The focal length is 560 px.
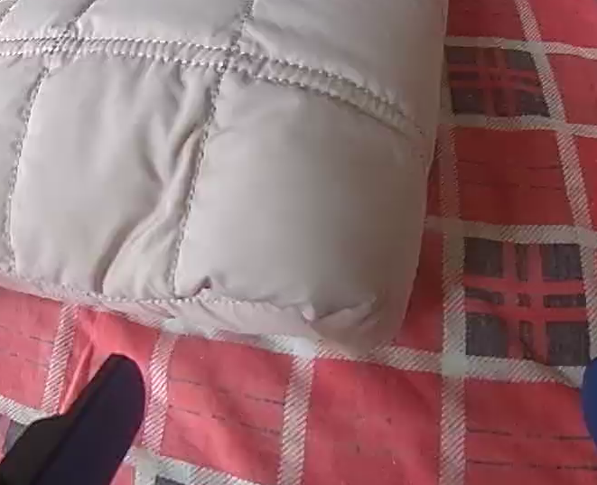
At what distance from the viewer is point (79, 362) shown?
173 mm

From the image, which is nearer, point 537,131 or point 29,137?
point 29,137

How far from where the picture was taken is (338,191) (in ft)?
0.37

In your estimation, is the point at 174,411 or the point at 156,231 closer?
the point at 156,231

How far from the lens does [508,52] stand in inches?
8.14

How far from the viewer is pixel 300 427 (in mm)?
146

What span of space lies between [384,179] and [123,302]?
0.07 meters

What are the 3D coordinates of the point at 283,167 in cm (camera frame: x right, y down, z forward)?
(-0.3, -1.5, 11.3)

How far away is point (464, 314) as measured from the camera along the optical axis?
154 millimetres

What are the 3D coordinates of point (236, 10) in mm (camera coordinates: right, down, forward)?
(-16, -56, 127)

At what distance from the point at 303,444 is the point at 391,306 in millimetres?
49

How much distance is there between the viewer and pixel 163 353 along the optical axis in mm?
165

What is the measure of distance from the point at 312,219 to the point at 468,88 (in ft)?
0.39

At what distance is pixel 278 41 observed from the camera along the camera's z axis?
0.12m

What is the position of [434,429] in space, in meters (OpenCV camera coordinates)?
(0.035, 0.050, 0.138)

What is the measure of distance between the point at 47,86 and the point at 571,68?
191mm

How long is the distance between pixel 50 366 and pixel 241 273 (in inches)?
4.11

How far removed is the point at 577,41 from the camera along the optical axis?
0.20 metres

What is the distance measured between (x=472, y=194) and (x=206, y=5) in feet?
0.34

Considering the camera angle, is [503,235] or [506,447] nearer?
[506,447]

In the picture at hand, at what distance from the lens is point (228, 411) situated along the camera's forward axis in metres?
0.15
